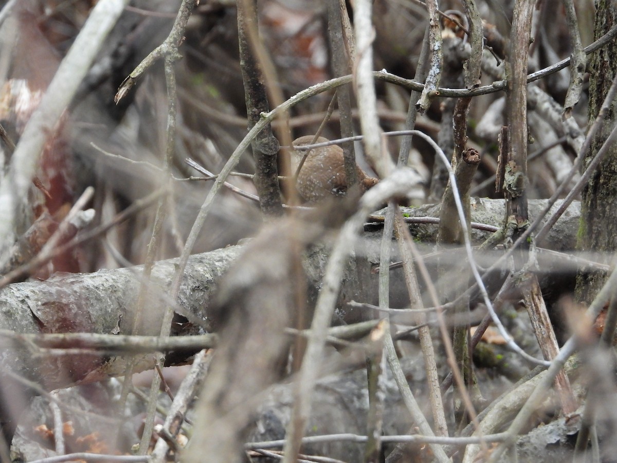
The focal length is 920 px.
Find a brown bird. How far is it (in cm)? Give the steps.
Position in the image: (323, 172)
Endpoints: (291, 156), (365, 191)
Span in the image = sqrt((365 - 291)**2 + (191 - 156)**2) = 82 px
Physical span ~ 7.0 cm
Distance = focal length * physical span / span in the image = 920 * 7.0 / 82 = 78.5 cm
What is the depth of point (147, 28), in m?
0.97
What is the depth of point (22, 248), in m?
0.74
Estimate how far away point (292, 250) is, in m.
0.40
